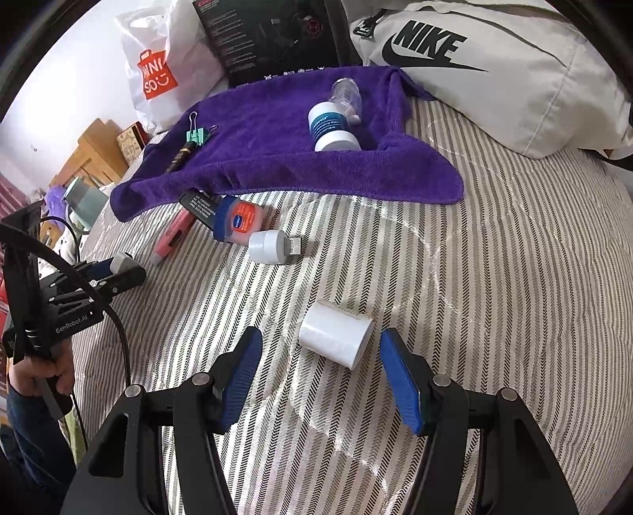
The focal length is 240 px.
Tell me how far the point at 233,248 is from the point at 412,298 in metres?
0.138

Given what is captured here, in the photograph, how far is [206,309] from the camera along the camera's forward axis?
0.166 metres

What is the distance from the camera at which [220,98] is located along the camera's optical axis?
0.298 meters

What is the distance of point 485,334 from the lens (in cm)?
11.7

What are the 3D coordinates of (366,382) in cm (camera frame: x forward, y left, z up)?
(12.2, -2.5, -6.2)

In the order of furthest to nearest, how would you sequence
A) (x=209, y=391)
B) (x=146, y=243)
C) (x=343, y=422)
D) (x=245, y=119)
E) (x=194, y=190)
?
(x=245, y=119), (x=146, y=243), (x=194, y=190), (x=343, y=422), (x=209, y=391)

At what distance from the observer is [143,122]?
35.5cm

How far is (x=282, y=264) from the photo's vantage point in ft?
0.550

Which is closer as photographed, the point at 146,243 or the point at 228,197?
the point at 228,197

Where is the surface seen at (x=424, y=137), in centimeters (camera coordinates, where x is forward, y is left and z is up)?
(19.8, -10.1, 13.0)

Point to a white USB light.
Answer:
[273,246]

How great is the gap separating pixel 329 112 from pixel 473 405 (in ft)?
0.719

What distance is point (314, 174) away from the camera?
0.168 meters

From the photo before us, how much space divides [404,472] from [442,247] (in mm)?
140

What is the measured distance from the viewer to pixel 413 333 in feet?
0.421

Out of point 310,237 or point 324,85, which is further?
point 324,85

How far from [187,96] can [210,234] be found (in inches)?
13.47

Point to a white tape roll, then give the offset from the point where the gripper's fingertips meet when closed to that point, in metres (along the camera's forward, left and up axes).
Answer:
(336, 341), offset (-0.018, -0.006, 0.003)

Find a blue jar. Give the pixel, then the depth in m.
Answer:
(235, 224), 0.166 m

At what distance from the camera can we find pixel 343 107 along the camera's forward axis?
0.633 ft
